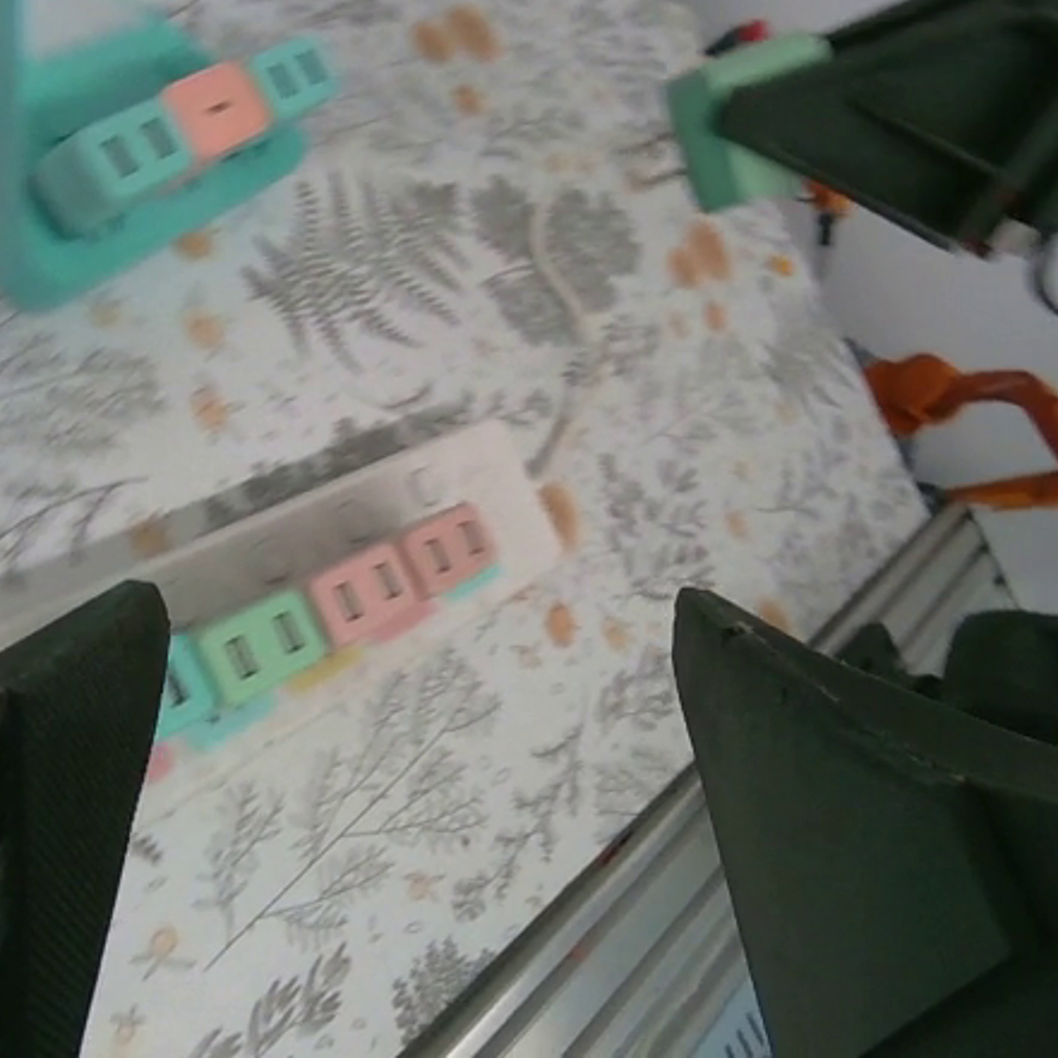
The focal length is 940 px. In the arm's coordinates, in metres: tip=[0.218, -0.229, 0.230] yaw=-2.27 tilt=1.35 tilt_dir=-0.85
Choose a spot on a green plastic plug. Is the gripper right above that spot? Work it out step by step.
Green plastic plug: at (711, 157)
Going straight down, the gripper lands at: (51, 760)
Gap right in the picture ≈ 0.117 m
Gap up in the picture ≈ 0.168 m
Picture right, in the arm's axes = (cos(yaw), sin(yaw)) = (cos(-2.27), sin(-2.27)) = (-0.644, -0.765)
Picture up, in the arm's axes = (-sin(yaw), cos(yaw)) = (0.765, -0.644)
Move = gap right × picture right + gap up × picture up = 0.117 × (-0.644, -0.765) + 0.168 × (0.765, -0.644) = (0.053, -0.198) m
Goal = tip + move = (0.218, -0.229) + (0.053, -0.198) = (0.271, -0.427) m
Distance to move = √(0.053² + (-0.198)²) = 0.205 m
Lined up (within 0.02 m)? 0.205 ≥ 0.02, so no
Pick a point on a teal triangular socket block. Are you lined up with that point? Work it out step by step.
Teal triangular socket block: at (46, 195)
Going straight down, the gripper lands at: (51, 760)
Gap right in the picture ≈ -0.046 m
Gap up in the picture ≈ 0.176 m
Picture right, in the arm's axes = (cos(yaw), sin(yaw)) = (cos(-2.27), sin(-2.27)) = (-0.644, -0.765)
Picture up, in the arm's axes = (-sin(yaw), cos(yaw)) = (0.765, -0.644)
Move = gap right × picture right + gap up × picture up = -0.046 × (-0.644, -0.765) + 0.176 × (0.765, -0.644) = (0.164, -0.078) m
Goal = tip + move = (0.218, -0.229) + (0.164, -0.078) = (0.382, -0.307) m
Distance to move = √(0.164² + (-0.078)²) = 0.182 m
Lined up (within 0.02 m)? 0.182 ≥ 0.02, so no
